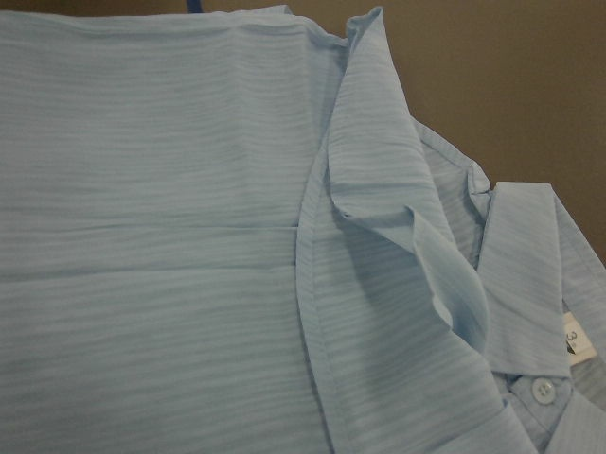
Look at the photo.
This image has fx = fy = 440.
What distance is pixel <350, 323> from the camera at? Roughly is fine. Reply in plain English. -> From where the picture was taken, pixel <350, 323> is about 22 cm away.
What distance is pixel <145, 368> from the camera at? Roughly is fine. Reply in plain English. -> From where the picture was taken, pixel <145, 368> is about 19 cm away.
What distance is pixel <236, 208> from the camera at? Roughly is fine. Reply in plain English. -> From where the picture was taken, pixel <236, 208> is about 24 cm away.
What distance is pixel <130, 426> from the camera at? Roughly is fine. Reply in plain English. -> From where the picture was taken, pixel <130, 426> is about 18 cm away.
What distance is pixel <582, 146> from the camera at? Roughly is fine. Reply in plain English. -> From where the picture was taken, pixel <582, 146> is about 31 cm away.
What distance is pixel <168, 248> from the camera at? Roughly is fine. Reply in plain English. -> From where the picture was taken, pixel <168, 248> is about 22 cm away.
